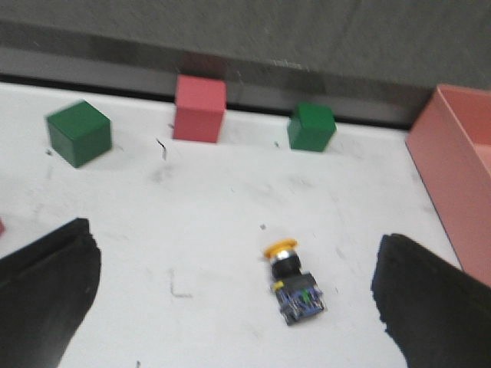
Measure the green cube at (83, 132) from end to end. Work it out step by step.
Real span ≈ 7.1 cm
Endpoints: (52, 146), (109, 121)
Span in pixels = √((109 − 52)² + (146 − 121)²) = 62 px
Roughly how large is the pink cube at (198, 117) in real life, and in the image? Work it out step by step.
Real span ≈ 7.9 cm
Endpoints: (196, 140), (203, 78)
Span in pixels = √((203 − 196)² + (140 − 78)²) = 62 px
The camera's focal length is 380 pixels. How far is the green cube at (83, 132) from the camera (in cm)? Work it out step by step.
Depth = focal length × real span / span in pixels = 380 × 7.1 / 62 = 43.5 cm
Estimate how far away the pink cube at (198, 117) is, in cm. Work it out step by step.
Depth = focal length × real span / span in pixels = 380 × 7.9 / 62 = 48.4 cm
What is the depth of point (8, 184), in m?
0.392
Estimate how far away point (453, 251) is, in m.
0.459
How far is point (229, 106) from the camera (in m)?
0.544
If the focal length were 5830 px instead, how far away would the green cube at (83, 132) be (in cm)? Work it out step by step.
Depth = focal length × real span / span in pixels = 5830 × 7.1 / 62 = 667.6 cm
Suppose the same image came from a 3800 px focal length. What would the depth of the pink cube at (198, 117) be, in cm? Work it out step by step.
Depth = focal length × real span / span in pixels = 3800 × 7.9 / 62 = 484.2 cm
